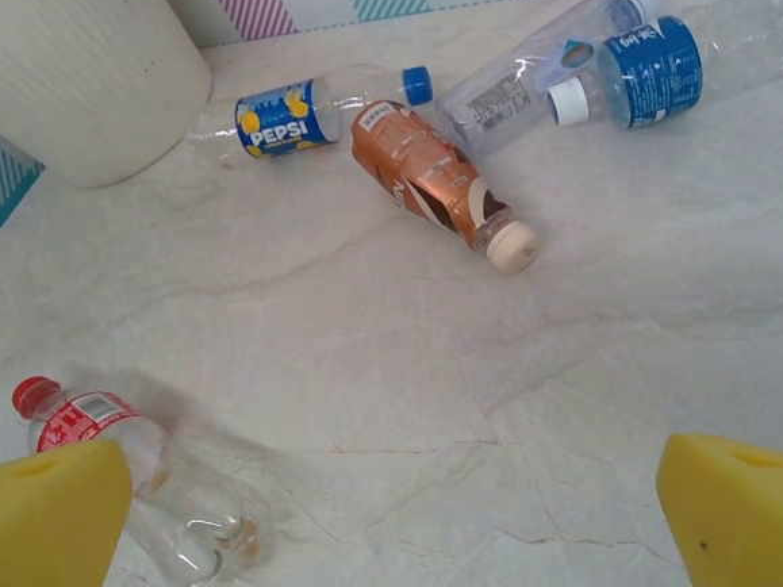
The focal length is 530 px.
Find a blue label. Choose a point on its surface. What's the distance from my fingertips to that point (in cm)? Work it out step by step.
Where the fingertips would meet: at (391, 464), depth ~ 9.3 cm
Blue label: at (657, 58), depth ~ 33.3 cm
Ahead = object depth - fingertip depth = 33.3 - 9.3 = 24.0 cm
Right of the fingertips ~ 17.2 cm
Down from the fingertips ~ -16.5 cm
Distance = sqrt(ahead**2 + right**2 + down**2) = sqrt(24.0**2 + 17.2**2 + (-16.5)**2) = 33.8 cm
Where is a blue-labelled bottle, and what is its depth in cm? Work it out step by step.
Position in the image: (303, 114)
Edges: (300, 81), (317, 145)
Size in the image = sqrt((317 - 300)**2 + (145 - 81)**2) = 66 px
True size ~ 5.6 cm
Depth = focal length * true size / size in the image = 530 * 5.6 / 66 = 45.0 cm
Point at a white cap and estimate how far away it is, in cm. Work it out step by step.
Position in the image: (514, 245)
Edges: (495, 265), (531, 230)
Size in the image = sqrt((531 - 495)**2 + (265 - 230)**2) = 50 px
True size ~ 3.1 cm
Depth = focal length * true size / size in the image = 530 * 3.1 / 50 = 32.9 cm
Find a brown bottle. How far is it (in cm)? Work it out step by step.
Position in the image: (421, 168)
Edges: (357, 117), (530, 260)
Size in the image = sqrt((530 - 357)**2 + (260 - 117)**2) = 224 px
True size ~ 16.5 cm
Depth = focal length * true size / size in the image = 530 * 16.5 / 224 = 39.0 cm
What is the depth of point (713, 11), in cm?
35.3
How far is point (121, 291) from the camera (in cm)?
48.9
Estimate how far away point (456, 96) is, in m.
0.393
